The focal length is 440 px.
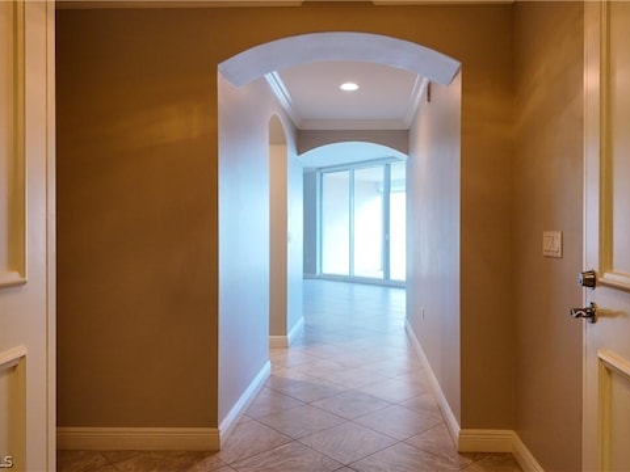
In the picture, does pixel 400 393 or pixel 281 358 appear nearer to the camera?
pixel 400 393

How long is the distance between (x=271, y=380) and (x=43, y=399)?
2.55 meters

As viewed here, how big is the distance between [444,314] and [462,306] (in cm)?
51

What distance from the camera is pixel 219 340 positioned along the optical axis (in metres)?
2.47

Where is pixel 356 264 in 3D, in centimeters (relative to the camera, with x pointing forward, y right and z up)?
(997, 96, -64)

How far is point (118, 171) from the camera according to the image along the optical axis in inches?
97.3

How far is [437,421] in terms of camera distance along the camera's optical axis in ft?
8.86

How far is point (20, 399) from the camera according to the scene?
1.07 metres

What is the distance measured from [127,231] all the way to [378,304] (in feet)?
16.8

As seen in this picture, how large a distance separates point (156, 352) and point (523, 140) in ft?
7.20

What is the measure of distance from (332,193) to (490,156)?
8.13 metres

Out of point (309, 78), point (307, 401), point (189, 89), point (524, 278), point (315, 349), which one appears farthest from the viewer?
point (315, 349)

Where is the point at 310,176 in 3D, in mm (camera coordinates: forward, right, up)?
(10505, -84, 1413)

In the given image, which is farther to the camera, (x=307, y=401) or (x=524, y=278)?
(x=307, y=401)

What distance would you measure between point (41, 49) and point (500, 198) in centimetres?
196

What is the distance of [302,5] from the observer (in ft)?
7.60

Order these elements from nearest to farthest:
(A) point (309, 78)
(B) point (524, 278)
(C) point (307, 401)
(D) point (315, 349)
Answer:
(B) point (524, 278), (C) point (307, 401), (A) point (309, 78), (D) point (315, 349)

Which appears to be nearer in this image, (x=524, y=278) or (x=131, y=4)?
(x=524, y=278)

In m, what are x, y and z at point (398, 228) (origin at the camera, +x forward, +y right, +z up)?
(9.07, 1.75, 0.15)

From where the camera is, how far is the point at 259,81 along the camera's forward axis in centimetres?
335

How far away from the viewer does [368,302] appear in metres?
7.32

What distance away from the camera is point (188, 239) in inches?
95.7

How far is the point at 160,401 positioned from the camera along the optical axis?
8.12 ft
